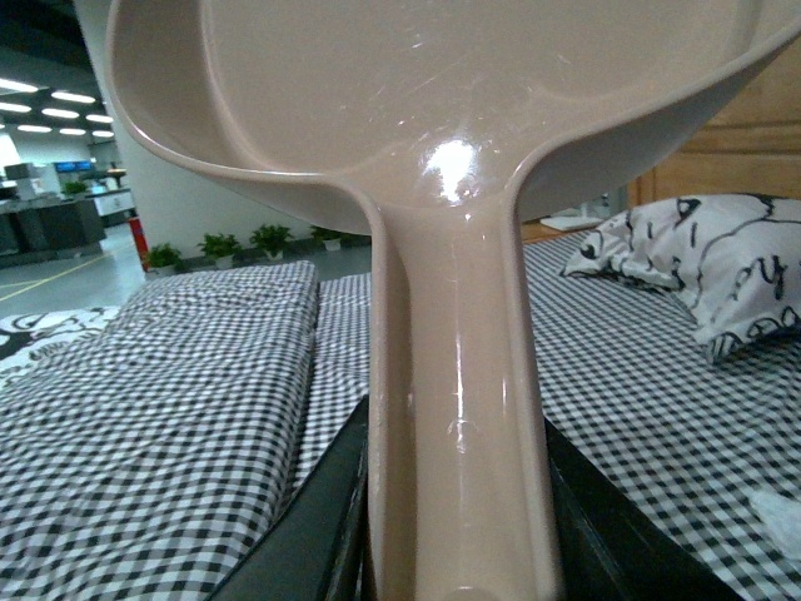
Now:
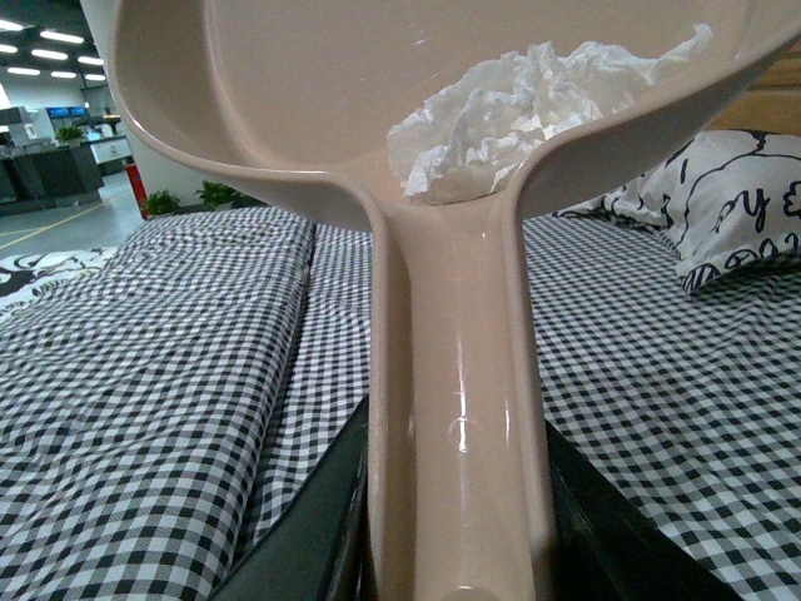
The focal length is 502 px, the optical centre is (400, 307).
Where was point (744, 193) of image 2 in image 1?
[759, 260]
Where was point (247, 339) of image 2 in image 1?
[254, 417]
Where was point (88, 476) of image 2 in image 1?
[81, 587]
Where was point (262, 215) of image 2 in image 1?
[266, 275]
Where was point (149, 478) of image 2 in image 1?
[150, 592]
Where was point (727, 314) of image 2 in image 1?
[754, 386]
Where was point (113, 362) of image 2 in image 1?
[112, 444]
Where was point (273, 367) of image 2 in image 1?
[282, 447]
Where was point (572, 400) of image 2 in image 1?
hidden
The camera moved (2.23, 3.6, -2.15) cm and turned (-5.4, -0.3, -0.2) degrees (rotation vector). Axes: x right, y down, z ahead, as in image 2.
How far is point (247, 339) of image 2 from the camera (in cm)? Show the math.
In image 1: (254, 417)
Lens distortion: small
With the camera's turn undone = (254, 417) rotated by (5.4, 0.3, 0.2) degrees = (259, 368)
Parallax in y = 368 - 339 = 29 px
Pixels from centre = 368 - 307 = 61 px
Depth = (focal length * move down - pixels from centre * move ahead) / parallax = (502 * 3.6 - 61 * (-2.15)) / 29 = (1807.2 - (-131.15)) / 29 = 1938.35 / 29 = 66.8 cm
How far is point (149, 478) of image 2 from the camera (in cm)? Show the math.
In image 1: (150, 592)
Lens distortion: small
With the camera's turn undone = (150, 592) rotated by (5.4, 0.3, 0.2) degrees = (164, 531)
Parallax in y = 531 - 478 = 53 px
Pixels from centre = 531 - 307 = 224 px
Depth = (focal length * move down - pixels from centre * move ahead) / parallax = (502 * 3.6 - 224 * (-2.15)) / 53 = (1807.2 - (-481.6)) / 53 = 2288.8 / 53 = 43.2 cm
